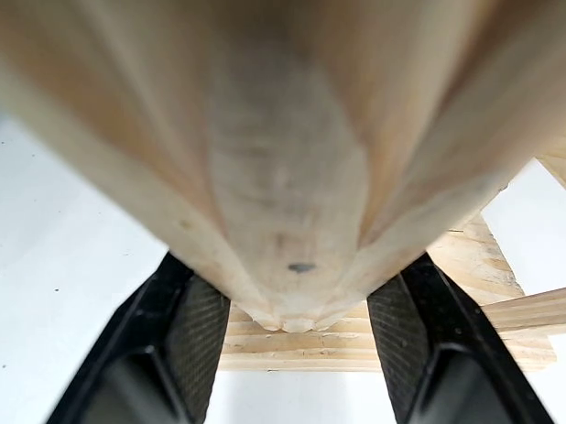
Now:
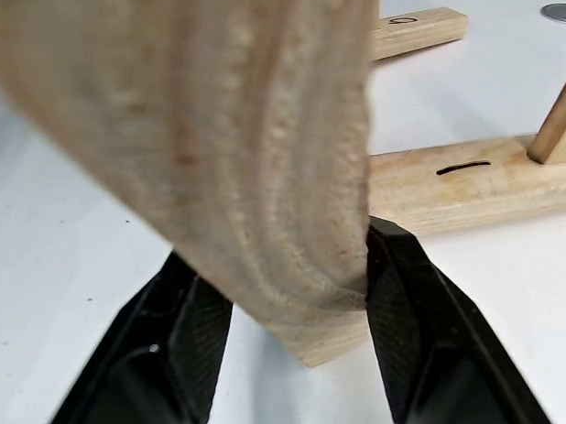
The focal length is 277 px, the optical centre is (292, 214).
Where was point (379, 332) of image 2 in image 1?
on the gripper
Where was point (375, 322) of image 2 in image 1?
on the gripper
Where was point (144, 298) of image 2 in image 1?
on the gripper
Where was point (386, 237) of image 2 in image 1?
on the gripper
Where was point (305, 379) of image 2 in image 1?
out of view
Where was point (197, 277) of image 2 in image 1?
on the gripper
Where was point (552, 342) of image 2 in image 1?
out of view
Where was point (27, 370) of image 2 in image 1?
out of view
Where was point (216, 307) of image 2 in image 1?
on the gripper
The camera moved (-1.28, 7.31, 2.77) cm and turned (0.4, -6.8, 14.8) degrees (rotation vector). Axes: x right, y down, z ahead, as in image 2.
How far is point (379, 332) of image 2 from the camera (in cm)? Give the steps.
In image 1: it moves with the camera, so can't triangulate
Depth by eye ~ 7.0 cm
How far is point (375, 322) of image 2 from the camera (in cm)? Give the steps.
In image 1: it moves with the camera, so can't triangulate
Depth by eye ~ 7.3 cm
